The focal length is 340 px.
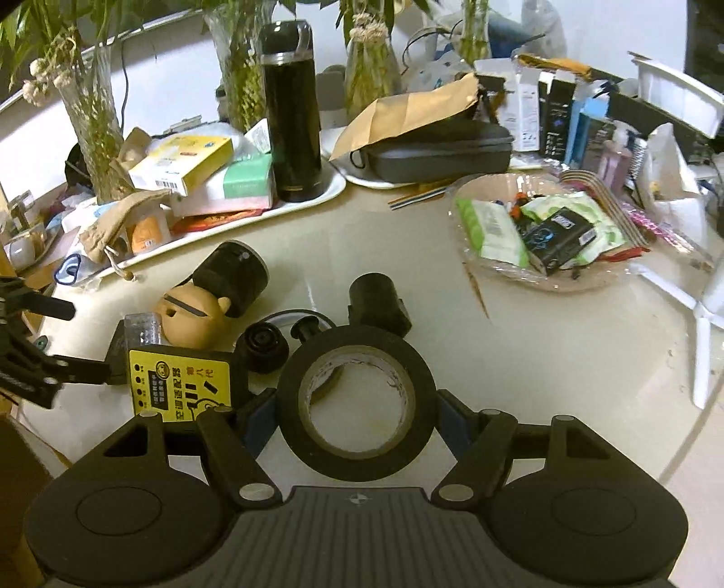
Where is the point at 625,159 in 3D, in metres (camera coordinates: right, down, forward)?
(0.426, -0.247, 0.372)

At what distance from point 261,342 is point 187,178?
0.23 meters

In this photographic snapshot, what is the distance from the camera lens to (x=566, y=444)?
0.07 metres

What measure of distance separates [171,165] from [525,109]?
567mm

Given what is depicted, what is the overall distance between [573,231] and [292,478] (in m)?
0.32

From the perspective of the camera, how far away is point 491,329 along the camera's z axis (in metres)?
0.27

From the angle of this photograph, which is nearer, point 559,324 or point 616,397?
point 616,397

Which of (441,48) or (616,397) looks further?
(441,48)

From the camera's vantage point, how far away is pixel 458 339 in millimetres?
266

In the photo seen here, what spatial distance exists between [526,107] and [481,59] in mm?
133

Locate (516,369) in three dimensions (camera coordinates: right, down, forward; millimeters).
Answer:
(124, 43, 243)

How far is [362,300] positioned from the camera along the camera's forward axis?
251 millimetres

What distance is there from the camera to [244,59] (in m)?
0.37

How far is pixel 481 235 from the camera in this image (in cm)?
30.8

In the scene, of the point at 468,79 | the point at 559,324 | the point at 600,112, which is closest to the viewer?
the point at 559,324

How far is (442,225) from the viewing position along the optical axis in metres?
0.38

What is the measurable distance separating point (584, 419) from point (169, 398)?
0.977 ft

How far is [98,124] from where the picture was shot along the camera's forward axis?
34.3 centimetres

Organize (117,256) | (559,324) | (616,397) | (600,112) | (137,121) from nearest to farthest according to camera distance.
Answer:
(616,397), (559,324), (117,256), (600,112), (137,121)

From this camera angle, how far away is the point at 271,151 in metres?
0.39

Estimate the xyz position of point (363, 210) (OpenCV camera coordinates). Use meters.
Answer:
(0.005, -0.130, 0.411)

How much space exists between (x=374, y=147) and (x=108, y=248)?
343mm

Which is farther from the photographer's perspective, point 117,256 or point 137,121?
point 137,121
